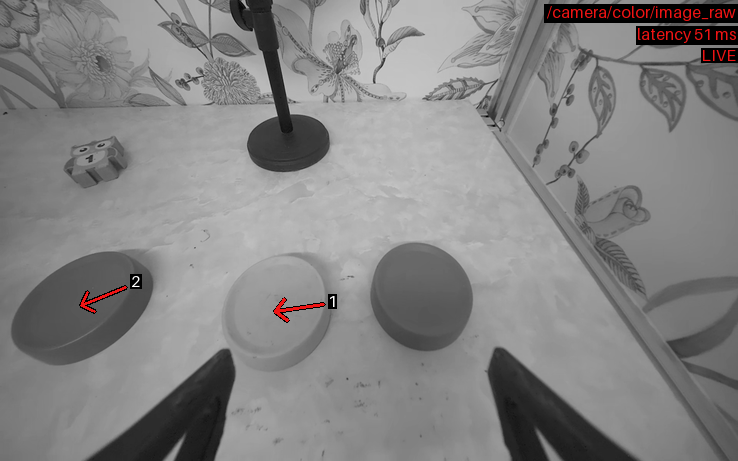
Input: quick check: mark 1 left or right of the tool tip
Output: Left
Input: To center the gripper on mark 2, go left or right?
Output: Left
